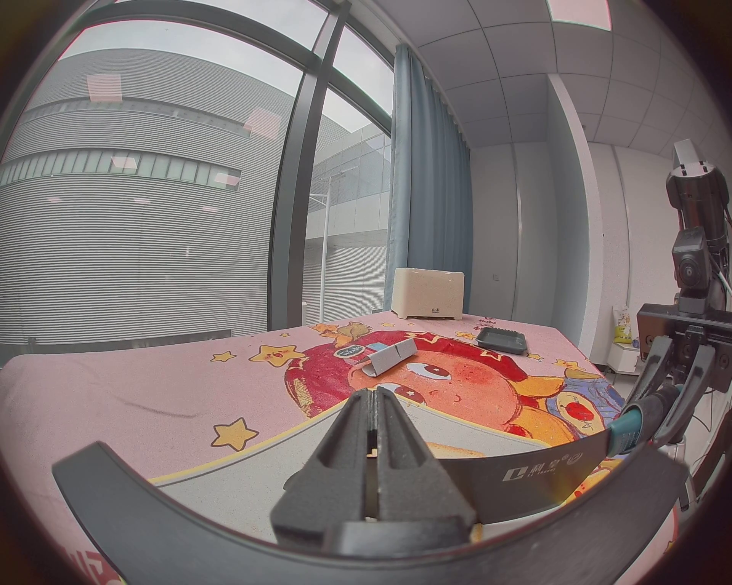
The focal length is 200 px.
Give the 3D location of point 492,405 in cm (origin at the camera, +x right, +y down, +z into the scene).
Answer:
(13.8, 12.4, 17.5)

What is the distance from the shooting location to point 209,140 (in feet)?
1.634

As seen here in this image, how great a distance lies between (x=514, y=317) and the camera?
2089 millimetres

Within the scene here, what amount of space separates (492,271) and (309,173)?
242.3 centimetres

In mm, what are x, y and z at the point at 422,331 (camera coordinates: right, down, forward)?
(139, 98, 468)

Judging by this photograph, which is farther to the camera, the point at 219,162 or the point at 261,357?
the point at 219,162

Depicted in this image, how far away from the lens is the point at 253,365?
0.770 ft

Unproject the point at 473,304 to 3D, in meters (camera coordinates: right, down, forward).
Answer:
(1.430, 0.182, 2.440)

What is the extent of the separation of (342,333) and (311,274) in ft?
1.864

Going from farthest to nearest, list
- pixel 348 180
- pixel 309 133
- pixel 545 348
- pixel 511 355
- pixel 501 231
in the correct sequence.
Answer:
pixel 501 231, pixel 348 180, pixel 309 133, pixel 545 348, pixel 511 355

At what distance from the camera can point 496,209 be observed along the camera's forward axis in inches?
85.43

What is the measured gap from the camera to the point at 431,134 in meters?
1.067

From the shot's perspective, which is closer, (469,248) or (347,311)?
(347,311)

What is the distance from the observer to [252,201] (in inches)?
26.99

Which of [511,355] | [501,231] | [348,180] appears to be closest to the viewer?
[511,355]

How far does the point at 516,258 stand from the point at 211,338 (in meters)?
2.871

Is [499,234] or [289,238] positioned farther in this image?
[499,234]

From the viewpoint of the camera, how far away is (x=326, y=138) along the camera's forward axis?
866 mm

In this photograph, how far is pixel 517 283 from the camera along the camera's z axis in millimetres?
2056

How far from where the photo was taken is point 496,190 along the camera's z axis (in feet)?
7.043

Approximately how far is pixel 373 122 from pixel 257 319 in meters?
1.410

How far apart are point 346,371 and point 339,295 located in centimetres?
83.8

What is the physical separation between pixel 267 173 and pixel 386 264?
763 mm
